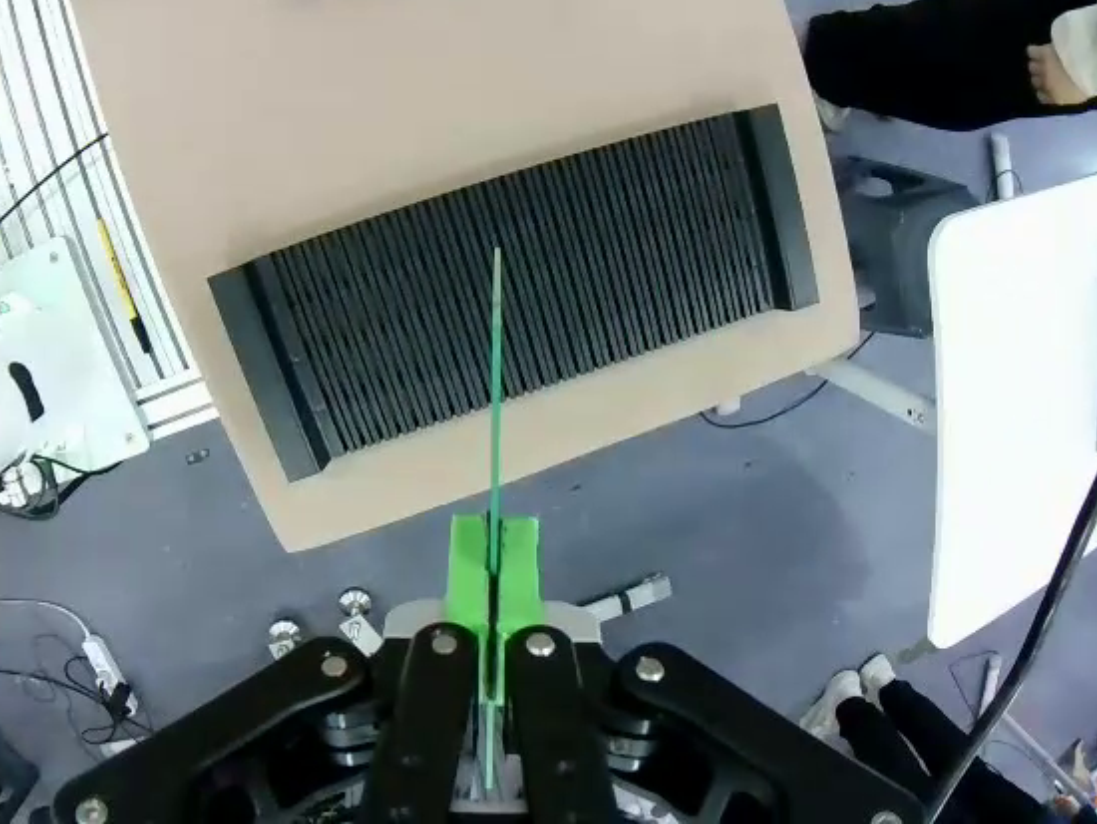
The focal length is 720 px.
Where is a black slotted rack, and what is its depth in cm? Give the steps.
Pixel: (641, 266)
Endpoints: (488, 181), (557, 383)
Apparent span = sqrt((557 - 488)^2 + (383 - 181)^2) = 213 px
True span ≈ 17.7 cm
Depth = focal length * true span / apparent span = 720 * 17.7 / 213 = 59.8 cm
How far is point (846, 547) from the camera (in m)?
1.804
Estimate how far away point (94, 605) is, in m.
1.582
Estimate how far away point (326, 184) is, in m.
0.557
